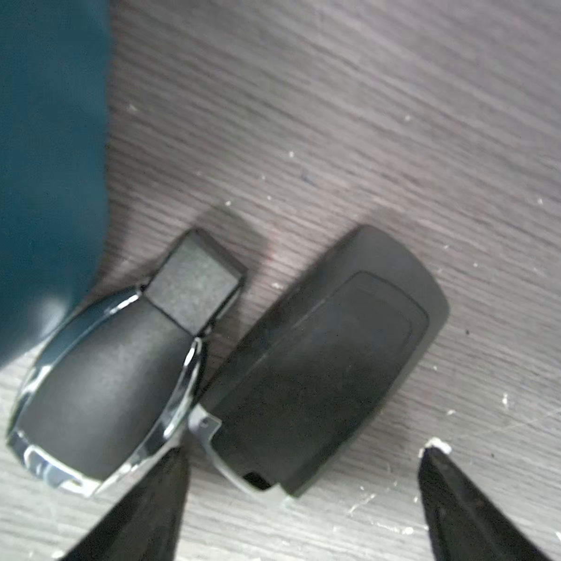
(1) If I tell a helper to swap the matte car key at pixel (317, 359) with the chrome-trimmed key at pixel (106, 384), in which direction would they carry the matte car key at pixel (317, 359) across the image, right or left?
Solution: Left.
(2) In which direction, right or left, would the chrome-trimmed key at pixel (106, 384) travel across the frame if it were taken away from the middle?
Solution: Left.
